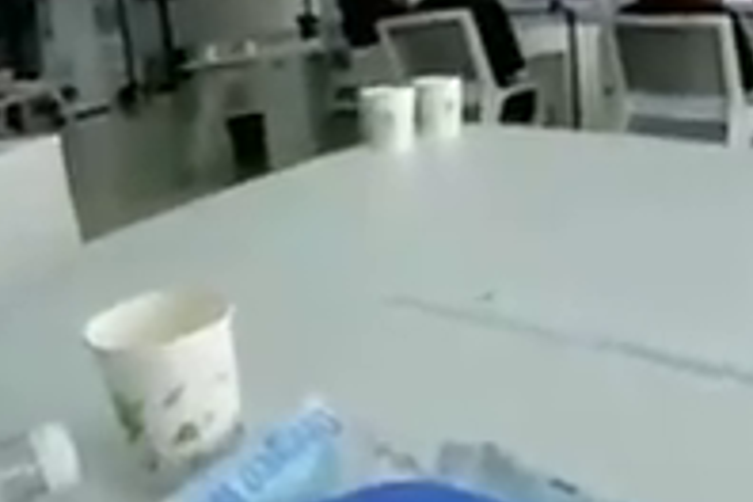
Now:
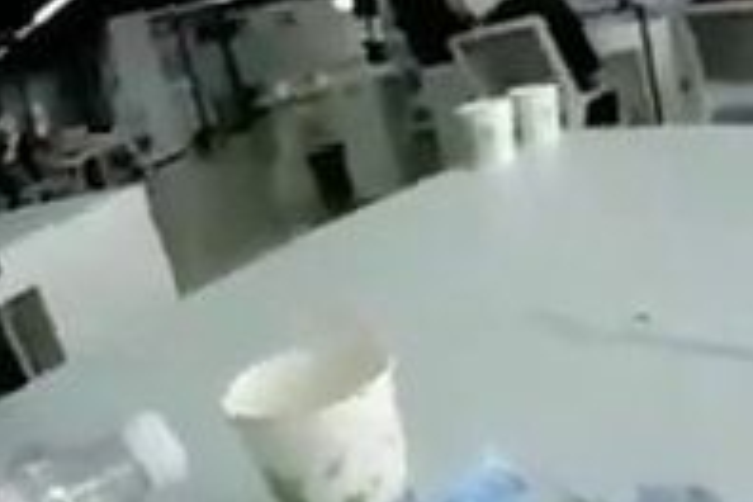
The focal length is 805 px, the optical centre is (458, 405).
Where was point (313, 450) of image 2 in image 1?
[155, 380]
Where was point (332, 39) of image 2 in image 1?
[268, 10]
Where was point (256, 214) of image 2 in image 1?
[169, 173]
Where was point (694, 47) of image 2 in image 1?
[617, 55]
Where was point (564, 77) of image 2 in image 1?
[483, 71]
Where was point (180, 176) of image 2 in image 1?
[100, 129]
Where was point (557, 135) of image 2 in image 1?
[458, 126]
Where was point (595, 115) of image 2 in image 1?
[510, 111]
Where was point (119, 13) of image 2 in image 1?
out of view
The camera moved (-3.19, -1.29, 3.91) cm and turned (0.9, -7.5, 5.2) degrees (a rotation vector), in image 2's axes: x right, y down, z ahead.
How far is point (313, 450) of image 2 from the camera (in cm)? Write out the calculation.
Match in image 1: (155, 380)
Lens distortion: too large to triangulate
Estimated depth ≈ 30.2 cm
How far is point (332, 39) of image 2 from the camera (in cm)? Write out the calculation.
Match in image 1: (268, 10)
Lens distortion: too large to triangulate
Estimated depth ≈ 511.7 cm
